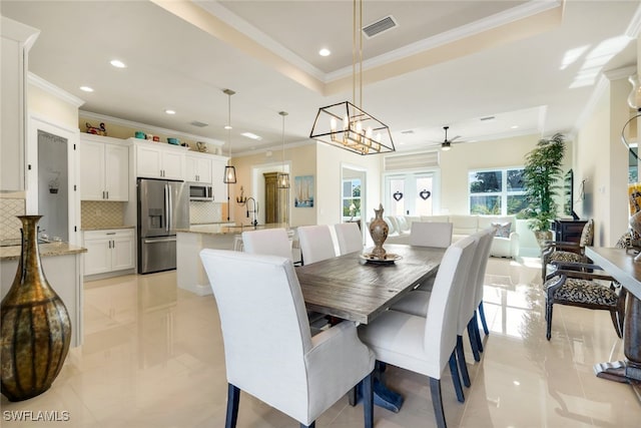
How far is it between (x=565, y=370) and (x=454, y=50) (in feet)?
9.80

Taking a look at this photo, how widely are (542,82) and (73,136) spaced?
6.21 m

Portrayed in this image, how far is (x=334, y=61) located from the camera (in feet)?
11.5

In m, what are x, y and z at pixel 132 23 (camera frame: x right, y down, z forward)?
(-1.59, -1.61, 2.39)

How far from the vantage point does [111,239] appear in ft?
15.7

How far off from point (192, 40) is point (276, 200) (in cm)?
591

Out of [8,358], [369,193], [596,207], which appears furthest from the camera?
[369,193]

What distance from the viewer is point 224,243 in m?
3.95

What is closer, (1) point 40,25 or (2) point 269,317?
(2) point 269,317

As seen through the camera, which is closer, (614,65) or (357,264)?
(357,264)

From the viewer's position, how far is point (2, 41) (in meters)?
1.76

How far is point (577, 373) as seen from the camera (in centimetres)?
201

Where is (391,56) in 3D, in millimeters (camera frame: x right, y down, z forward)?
(824, -1836, 3303)

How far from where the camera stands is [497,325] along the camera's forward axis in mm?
2846

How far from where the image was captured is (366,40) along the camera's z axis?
3.06 metres

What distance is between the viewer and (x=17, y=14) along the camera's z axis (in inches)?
88.7

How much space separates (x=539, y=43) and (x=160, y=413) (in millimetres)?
4196

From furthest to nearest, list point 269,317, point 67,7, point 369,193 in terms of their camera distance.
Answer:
point 369,193 > point 67,7 > point 269,317

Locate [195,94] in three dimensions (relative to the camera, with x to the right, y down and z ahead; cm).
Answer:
(-172, -165, 391)

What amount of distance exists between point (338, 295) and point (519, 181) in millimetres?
7250

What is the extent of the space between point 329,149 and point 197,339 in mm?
4990

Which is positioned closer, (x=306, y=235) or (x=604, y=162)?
(x=306, y=235)

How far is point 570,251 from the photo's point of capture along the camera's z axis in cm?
414
